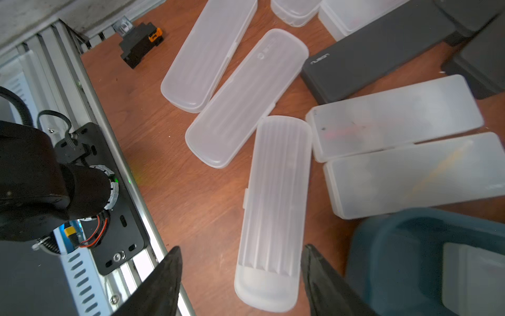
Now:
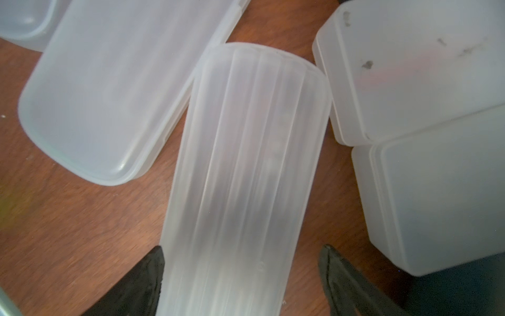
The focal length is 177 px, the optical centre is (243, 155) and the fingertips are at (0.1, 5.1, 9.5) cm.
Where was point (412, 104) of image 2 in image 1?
[343, 146]
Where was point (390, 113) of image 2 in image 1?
[334, 148]
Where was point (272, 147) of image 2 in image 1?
[290, 155]
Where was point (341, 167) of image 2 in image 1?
[318, 173]
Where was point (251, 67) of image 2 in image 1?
[278, 123]
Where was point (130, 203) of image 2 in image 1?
[217, 179]
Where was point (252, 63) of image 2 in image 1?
[278, 122]
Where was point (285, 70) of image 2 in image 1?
[292, 124]
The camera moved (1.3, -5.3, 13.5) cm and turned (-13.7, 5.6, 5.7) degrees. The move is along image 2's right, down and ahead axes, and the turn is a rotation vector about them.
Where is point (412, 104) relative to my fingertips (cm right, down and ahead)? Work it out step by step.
Match in image 1: (343, 146)
Lens distortion: small
With the camera's turn undone = (343, 146) rotated by (13.7, -5.6, -5.7) degrees = (322, 95)
Disparity in x = 322 - 412 = -90 px
Pixels from centre = 322 - 243 = 79 px
Depth = (focal length * move right - pixels from centre * move ahead) / disparity = (177 * 1.3 - 79 * 13.5) / (-90) = (230.1 - 1066.5) / (-90) = -836.4 / (-90) = 9.3 cm
Right of the camera: about 8.9 cm
Down from the camera: about -2.5 cm
Offset = (right, down, depth) - fingertips = (8.9, -2.5, 9.3) - (0.1, 5.1, 9.5) = (8.8, -7.6, -0.2) cm
If I closed now, would that point be between the fingertips? no
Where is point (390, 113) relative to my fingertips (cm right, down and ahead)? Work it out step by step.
Match in image 1: (334, 148)
Lens distortion: small
With the camera's turn undone = (334, 148) rotated by (13.7, -5.6, -5.7) degrees = (313, 97)
Disparity in x = 313 - 390 = -77 px
Pixels from centre = 313 - 243 = 70 px
Depth = (focal length * move right - pixels from centre * move ahead) / disparity = (177 * 1.3 - 70 * 13.5) / (-77) = (230.1 - 945) / (-77) = -714.9 / (-77) = 9.3 cm
Right of the camera = (x - centre x) * depth / focal length = (390 - 243) * 9.3 / 177 = 7.7 cm
Down from the camera = (y - centre y) * depth / focal length = (113 - 155) * 9.3 / 177 = -2.2 cm
Offset = (right, down, depth) - fingertips = (7.7, -2.2, 9.3) - (0.1, 5.1, 9.5) = (7.6, -7.3, -0.2) cm
If I closed now, would that point be between the fingertips? no
